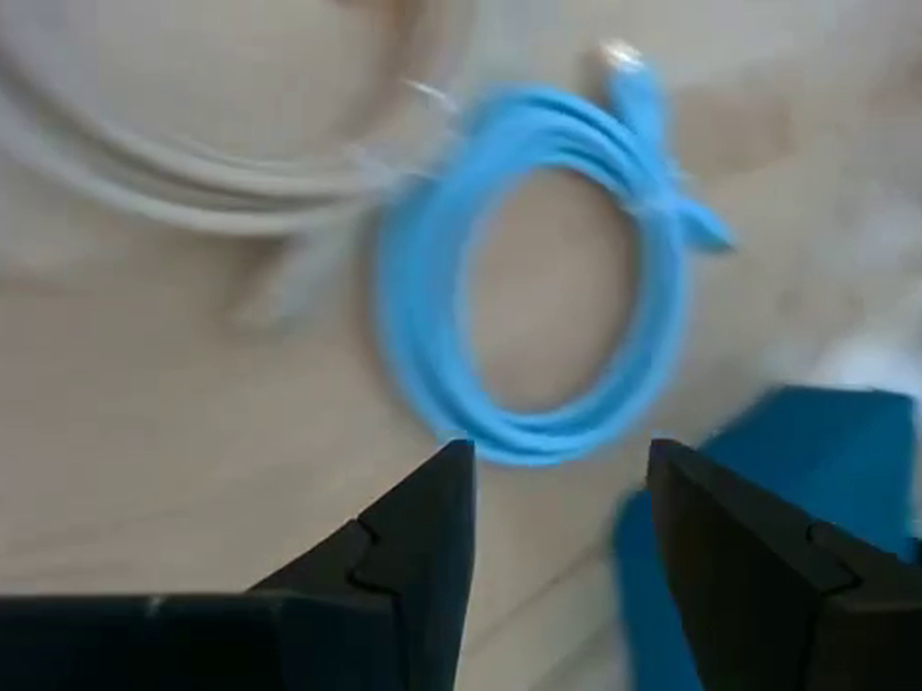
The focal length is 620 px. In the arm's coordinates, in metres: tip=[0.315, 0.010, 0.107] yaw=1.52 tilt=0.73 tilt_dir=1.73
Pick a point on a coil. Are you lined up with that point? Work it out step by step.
Coil: pixel (536, 288)
Going straight down, the gripper lands at: (289, 354)
Gap right in the image ≈ 0.102 m
Gap up in the image ≈ 0.014 m
Image right, in the arm's axes = (cos(yaw), sin(yaw)) = (cos(1.52), sin(1.52)) = (0.051, 0.999)
Image up, in the arm's axes = (-sin(yaw), cos(yaw)) = (-0.999, 0.051)
Move = gap right × image right + gap up × image up = 0.102 × (0.051, 0.999) + 0.014 × (-0.999, 0.051) = (-0.009, 0.103) m
Goal = tip + move = (0.315, 0.010) + (-0.009, 0.103) = (0.306, 0.113) m
Distance to move = √((-0.009)² + 0.103²) = 0.103 m
Lined up (within 0.02 m)? 0.103 ≥ 0.02, so no
